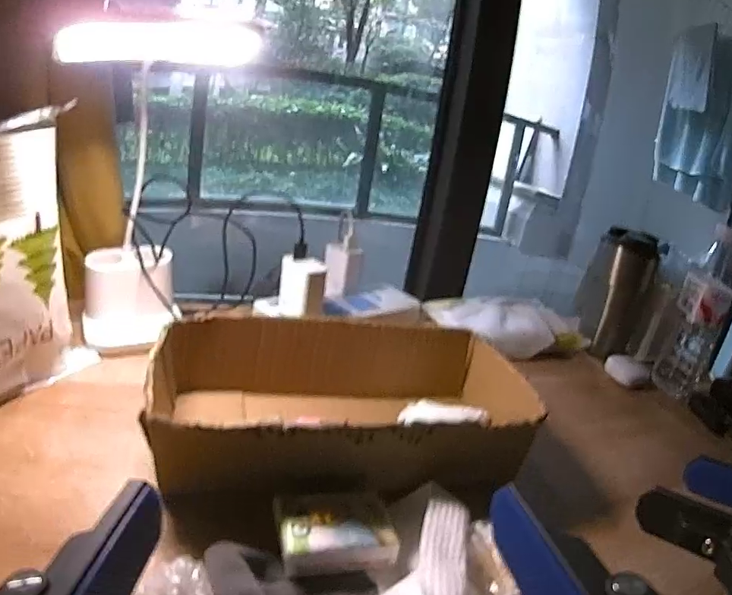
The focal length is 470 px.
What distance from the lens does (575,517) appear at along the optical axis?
29.6 cm

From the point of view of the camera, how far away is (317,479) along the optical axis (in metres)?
0.270

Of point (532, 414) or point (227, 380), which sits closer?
point (532, 414)

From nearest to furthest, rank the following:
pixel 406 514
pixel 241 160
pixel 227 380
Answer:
pixel 406 514 → pixel 227 380 → pixel 241 160

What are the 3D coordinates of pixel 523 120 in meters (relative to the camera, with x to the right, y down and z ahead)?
(0.830, -0.941, 2.218)

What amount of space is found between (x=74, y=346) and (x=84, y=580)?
38.7 cm

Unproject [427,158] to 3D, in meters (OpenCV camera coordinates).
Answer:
(0.093, -0.209, 0.671)

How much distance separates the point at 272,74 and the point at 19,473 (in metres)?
0.544

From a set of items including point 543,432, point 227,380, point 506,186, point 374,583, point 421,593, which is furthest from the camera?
point 506,186

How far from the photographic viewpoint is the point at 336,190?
0.657 meters

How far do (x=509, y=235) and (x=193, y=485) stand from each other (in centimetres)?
234.4

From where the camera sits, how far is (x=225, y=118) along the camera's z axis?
0.570 m

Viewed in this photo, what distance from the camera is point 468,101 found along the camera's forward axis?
58.5 cm

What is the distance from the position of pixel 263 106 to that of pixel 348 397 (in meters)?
0.412

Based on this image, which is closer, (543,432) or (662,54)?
(543,432)

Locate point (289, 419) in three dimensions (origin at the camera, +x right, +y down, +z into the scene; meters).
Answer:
(-0.059, 0.094, 0.347)

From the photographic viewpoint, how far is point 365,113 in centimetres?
62.2

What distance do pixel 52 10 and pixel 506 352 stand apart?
59.2 centimetres

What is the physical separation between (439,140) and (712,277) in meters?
0.412

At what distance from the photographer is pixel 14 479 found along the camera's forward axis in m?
0.222

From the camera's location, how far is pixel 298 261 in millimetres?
454

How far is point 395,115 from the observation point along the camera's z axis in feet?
2.079

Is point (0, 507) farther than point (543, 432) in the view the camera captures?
No
